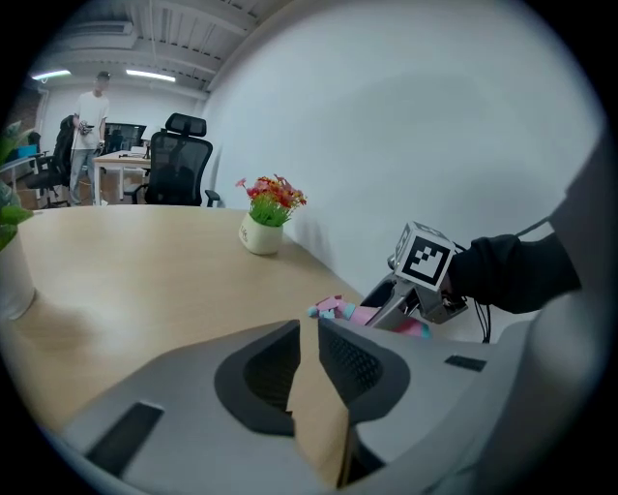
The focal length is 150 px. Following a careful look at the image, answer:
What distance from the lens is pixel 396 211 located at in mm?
394

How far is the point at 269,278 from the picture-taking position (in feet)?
1.304

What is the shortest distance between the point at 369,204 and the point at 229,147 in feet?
4.549

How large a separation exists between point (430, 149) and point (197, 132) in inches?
76.01

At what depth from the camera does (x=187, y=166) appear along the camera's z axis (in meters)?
1.125

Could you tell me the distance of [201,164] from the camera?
1.195m

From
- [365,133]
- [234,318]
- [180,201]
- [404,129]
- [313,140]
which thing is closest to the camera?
[234,318]

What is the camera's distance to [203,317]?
0.770ft

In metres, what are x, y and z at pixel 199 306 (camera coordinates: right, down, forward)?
(-0.224, 0.121, 0.246)

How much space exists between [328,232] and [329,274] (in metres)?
0.156

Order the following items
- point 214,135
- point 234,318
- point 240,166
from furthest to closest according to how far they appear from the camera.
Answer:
point 214,135 > point 240,166 > point 234,318

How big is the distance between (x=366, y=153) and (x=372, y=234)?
283mm

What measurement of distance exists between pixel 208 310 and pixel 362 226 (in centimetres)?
47.6

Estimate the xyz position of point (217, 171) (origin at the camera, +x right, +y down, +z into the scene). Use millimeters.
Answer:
(-950, -783, 1266)

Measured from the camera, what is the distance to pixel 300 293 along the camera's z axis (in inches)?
15.48

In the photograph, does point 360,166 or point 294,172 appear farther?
point 294,172

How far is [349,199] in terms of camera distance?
480 millimetres

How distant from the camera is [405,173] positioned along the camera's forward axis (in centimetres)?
36.5

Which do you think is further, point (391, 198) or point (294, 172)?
point (294, 172)

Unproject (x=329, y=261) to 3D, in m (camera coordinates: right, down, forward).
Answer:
(0.075, 0.050, 0.534)

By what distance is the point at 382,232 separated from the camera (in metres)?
0.420

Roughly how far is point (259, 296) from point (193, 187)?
160.5 centimetres

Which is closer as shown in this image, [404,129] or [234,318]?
[234,318]
